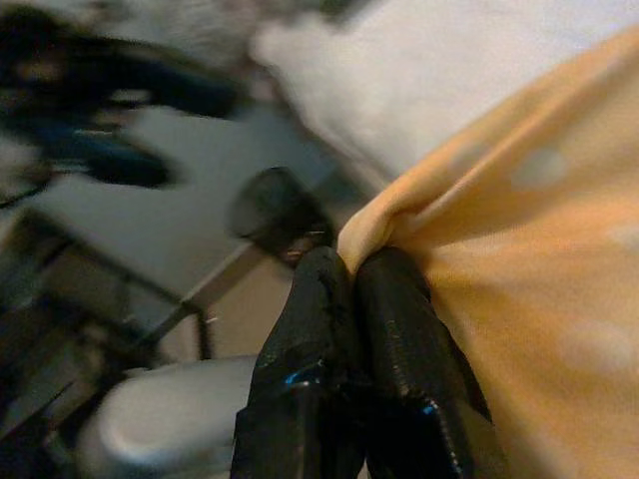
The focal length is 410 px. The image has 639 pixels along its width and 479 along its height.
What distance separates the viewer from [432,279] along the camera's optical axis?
9.3 cm

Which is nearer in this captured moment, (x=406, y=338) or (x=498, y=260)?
(x=406, y=338)

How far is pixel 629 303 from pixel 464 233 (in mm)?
33

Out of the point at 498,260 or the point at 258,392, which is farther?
the point at 498,260

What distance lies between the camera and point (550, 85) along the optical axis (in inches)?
3.27

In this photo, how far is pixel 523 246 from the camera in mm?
85

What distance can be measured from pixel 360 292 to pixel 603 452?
0.051 meters

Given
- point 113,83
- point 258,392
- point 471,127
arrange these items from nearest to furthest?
point 258,392
point 471,127
point 113,83

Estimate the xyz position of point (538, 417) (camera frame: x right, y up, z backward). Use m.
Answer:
(0.042, -0.035, -0.077)

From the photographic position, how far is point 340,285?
0.076m

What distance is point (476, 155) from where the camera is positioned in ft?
0.262

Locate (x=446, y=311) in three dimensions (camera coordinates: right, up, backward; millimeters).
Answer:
(29, -17, -91)

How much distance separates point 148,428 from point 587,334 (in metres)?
0.325

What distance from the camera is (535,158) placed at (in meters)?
0.083

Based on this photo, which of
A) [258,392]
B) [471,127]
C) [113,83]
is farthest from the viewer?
[113,83]

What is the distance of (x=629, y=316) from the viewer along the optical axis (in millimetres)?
73

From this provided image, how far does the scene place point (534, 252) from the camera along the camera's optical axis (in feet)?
0.274

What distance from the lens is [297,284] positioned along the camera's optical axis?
79 mm

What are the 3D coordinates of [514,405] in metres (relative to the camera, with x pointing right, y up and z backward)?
(0.039, -0.033, -0.079)

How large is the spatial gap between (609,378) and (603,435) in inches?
0.40
